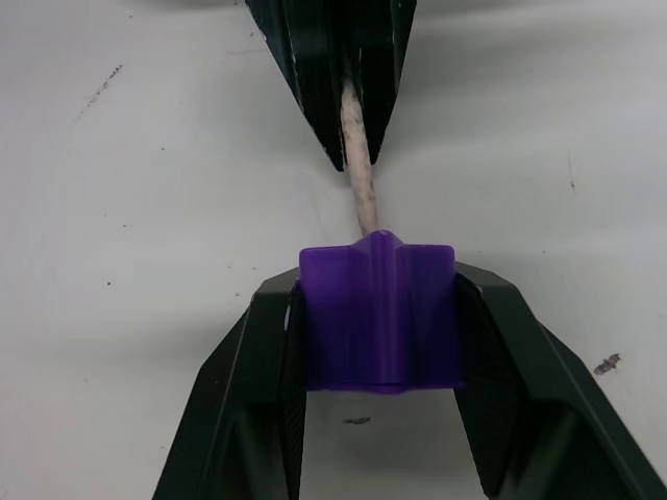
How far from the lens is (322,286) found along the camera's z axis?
0.261 feet

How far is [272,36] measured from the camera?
81mm

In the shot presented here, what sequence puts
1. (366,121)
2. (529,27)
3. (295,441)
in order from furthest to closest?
1. (529,27)
2. (366,121)
3. (295,441)

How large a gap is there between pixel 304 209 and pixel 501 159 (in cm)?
5.4

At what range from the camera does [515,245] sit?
0.103 m

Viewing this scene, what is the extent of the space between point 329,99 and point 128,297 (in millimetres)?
68

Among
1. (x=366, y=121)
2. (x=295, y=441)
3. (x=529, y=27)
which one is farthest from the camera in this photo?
(x=529, y=27)

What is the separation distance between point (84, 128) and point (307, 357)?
3.63 inches

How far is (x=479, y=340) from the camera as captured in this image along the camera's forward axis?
0.227 ft

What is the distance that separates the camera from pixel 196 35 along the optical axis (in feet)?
0.391

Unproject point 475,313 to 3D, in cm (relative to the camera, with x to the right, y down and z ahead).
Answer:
(2.5, 1.2, 7.1)

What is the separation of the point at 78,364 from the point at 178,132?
6.4cm

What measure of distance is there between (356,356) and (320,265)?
0.062 ft

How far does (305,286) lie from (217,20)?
90mm

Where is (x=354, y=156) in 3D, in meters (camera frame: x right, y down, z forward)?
(0.005, -0.021, 0.095)

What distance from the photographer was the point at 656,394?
0.309ft

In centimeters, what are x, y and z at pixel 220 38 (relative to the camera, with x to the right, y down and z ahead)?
(-3.3, -6.1, 11.8)

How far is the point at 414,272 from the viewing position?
0.259 feet

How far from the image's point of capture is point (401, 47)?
84 millimetres

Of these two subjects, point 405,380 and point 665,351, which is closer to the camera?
point 405,380

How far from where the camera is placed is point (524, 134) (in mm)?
110

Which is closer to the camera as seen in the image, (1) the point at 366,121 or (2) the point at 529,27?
(1) the point at 366,121
